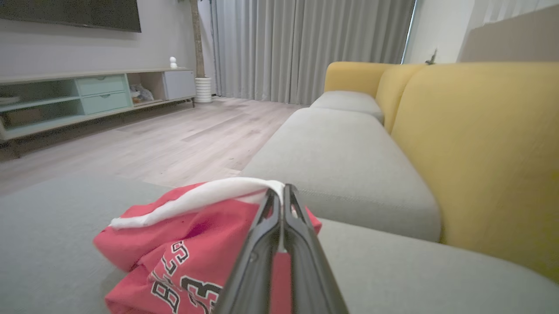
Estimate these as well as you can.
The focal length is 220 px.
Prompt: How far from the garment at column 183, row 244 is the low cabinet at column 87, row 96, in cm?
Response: 228.1 cm

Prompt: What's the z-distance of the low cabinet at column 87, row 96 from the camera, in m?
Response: 1.695 m

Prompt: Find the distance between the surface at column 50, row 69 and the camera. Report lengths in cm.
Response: 165.2 cm

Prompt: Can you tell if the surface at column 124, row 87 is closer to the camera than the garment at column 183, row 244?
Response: No

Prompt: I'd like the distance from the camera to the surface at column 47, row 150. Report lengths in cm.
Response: 150.0 cm

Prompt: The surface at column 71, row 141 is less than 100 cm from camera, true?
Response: No

